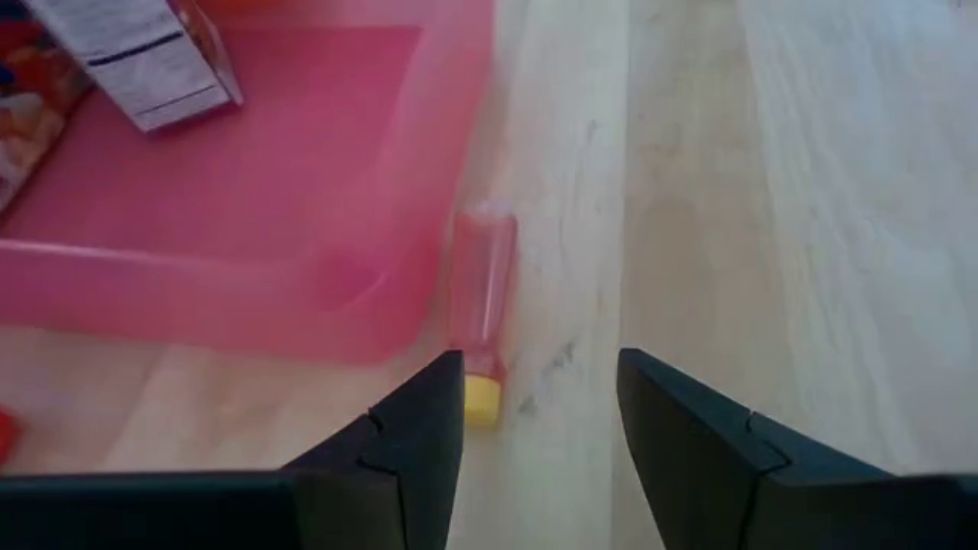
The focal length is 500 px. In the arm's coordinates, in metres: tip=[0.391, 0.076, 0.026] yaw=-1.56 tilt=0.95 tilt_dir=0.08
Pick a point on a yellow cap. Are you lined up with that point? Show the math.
Yellow cap: at (483, 401)
Where the gripper would land if it went straight down: (541, 414)
Error right in the picture ≈ -0.015 m
Error up in the picture ≈ 0.003 m
Picture right, in the arm's axes = (cos(yaw), sin(yaw)) = (cos(-1.56), sin(-1.56)) = (0.011, -1.000)
Picture up, in the arm's axes = (-sin(yaw), cos(yaw)) = (1.000, 0.011)
Move = error right · picture right + error up · picture up = -0.015 · (0.011, -1.000) + 0.003 · (1.000, 0.011) = (0.003, 0.015) m
New position = tip + move = (0.391, 0.076) + (0.003, 0.015) = (0.394, 0.091) m
Distance to move = √(0.003² + 0.015²) = 0.015 m
Lined up (within 0.02 m)? 0.015 < 0.02, so yes
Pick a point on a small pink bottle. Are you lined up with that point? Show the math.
Small pink bottle: at (483, 306)
Where the gripper would land if it went straight down: (541, 414)
Error right in the picture ≈ -0.016 m
Error up in the picture ≈ 0.032 m
Picture right, in the arm's axes = (cos(yaw), sin(yaw)) = (cos(-1.56), sin(-1.56)) = (0.011, -1.000)
Picture up, in the arm's axes = (-sin(yaw), cos(yaw)) = (1.000, 0.011)
Move = error right · picture right + error up · picture up = -0.016 · (0.011, -1.000) + 0.032 · (1.000, 0.011) = (0.032, 0.016) m
New position = tip + move = (0.391, 0.076) + (0.032, 0.016) = (0.423, 0.092) m
Distance to move = √(0.032² + 0.016²) = 0.036 m
Lined up (within 0.02 m)? 0.036 ≥ 0.02, so no
